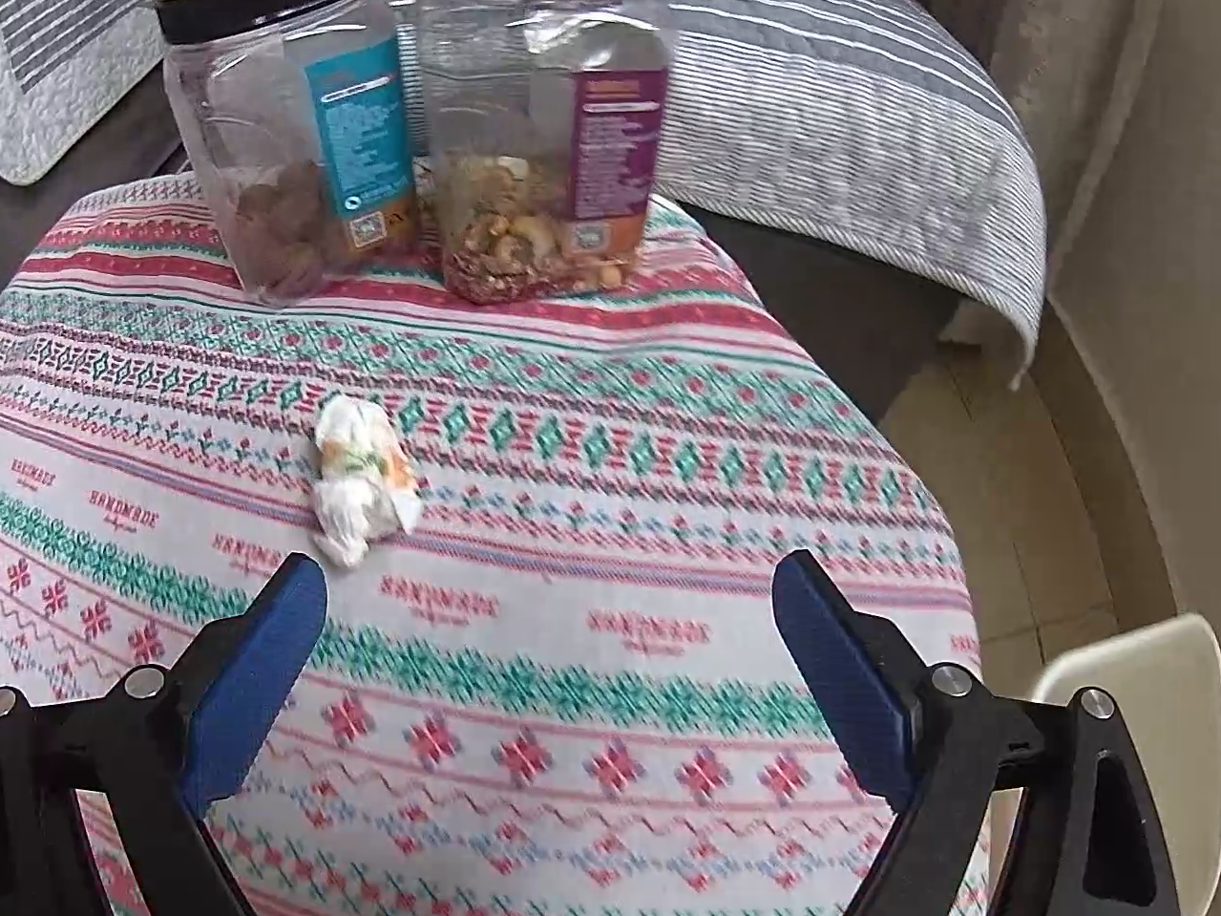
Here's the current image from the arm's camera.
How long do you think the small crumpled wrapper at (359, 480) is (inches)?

2.1 inches

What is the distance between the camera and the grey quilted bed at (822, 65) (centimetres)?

25.7 centimetres

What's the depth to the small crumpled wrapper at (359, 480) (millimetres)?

188 millimetres

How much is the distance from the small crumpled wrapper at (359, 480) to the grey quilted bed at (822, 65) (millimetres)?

304 millimetres

